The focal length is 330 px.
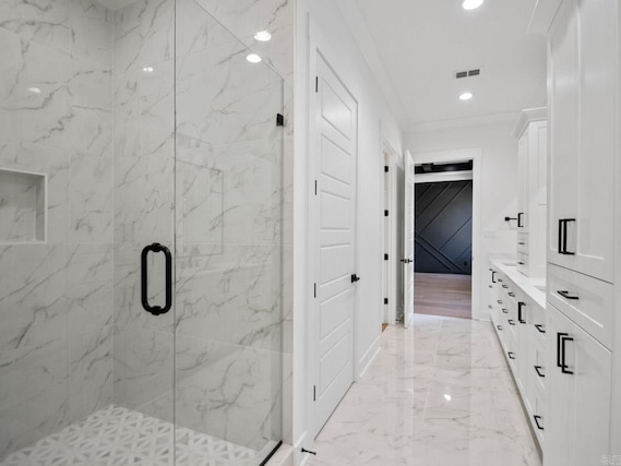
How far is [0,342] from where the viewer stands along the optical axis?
1.43 meters

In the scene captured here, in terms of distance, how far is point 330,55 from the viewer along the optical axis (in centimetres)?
216

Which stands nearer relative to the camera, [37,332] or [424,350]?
[37,332]

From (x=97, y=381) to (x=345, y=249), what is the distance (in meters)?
1.75

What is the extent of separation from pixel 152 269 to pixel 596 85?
1.92 metres

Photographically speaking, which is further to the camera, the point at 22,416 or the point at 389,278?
the point at 389,278

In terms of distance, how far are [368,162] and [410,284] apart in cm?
207

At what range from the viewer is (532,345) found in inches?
82.0

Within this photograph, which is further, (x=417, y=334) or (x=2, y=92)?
(x=417, y=334)

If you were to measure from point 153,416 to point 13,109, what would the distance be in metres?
1.58

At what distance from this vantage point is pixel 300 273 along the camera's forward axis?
1.81 metres

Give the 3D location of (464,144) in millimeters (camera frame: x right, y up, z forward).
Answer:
(2235, 1285, 4854)

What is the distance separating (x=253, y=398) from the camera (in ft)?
5.48

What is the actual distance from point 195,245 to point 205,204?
7.5 inches

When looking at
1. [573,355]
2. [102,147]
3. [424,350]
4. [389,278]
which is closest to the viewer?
[573,355]

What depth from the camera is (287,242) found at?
1.74m

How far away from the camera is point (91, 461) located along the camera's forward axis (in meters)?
1.57

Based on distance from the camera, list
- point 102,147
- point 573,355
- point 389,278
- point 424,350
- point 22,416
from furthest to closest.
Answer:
point 389,278
point 424,350
point 102,147
point 22,416
point 573,355

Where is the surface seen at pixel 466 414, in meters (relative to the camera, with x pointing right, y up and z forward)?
(1.06, -1.23, 2.26)

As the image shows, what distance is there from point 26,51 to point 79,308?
1.33m

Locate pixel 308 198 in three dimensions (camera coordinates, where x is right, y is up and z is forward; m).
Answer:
(-0.01, 0.19, 1.85)

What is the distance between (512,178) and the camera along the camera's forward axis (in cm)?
459

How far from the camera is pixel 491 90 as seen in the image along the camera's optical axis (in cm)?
384
